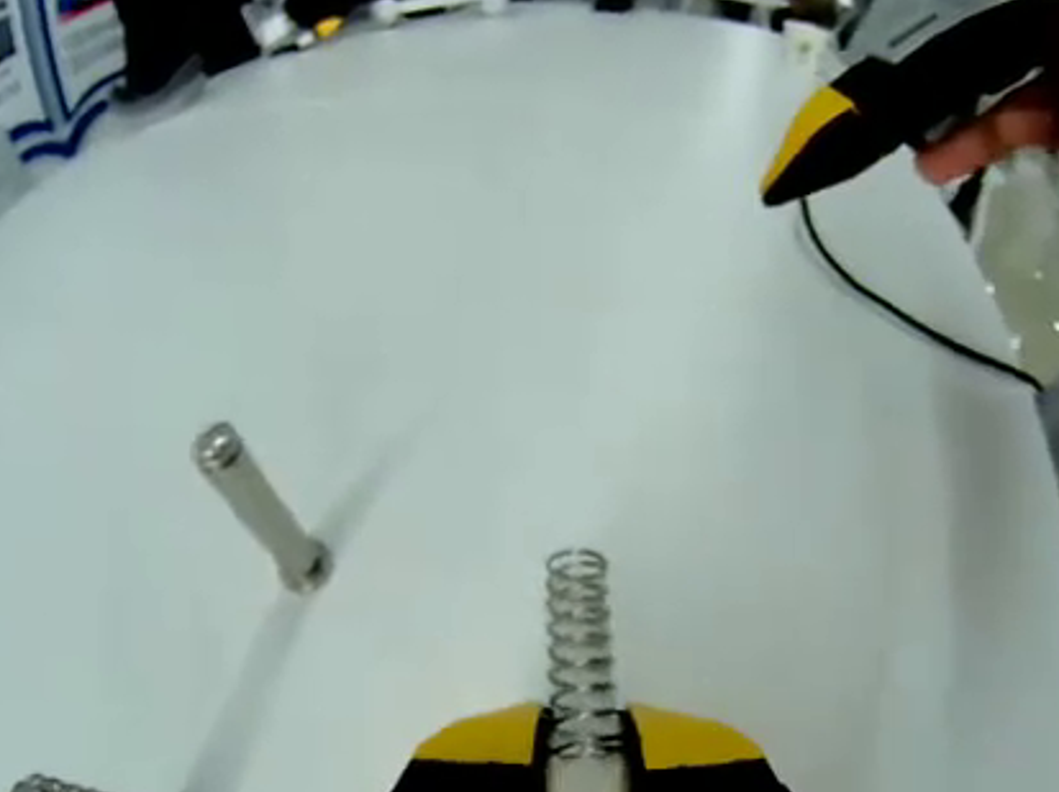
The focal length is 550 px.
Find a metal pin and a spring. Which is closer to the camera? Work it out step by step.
Metal pin: pixel (224, 460), depth ≈ 9.4 cm
Spring: pixel (583, 703), depth ≈ 11.8 cm
Depths: 9.4 < 11.8
Closer to the camera: metal pin
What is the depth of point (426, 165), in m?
0.302
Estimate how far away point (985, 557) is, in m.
0.146
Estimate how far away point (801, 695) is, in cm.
12.2
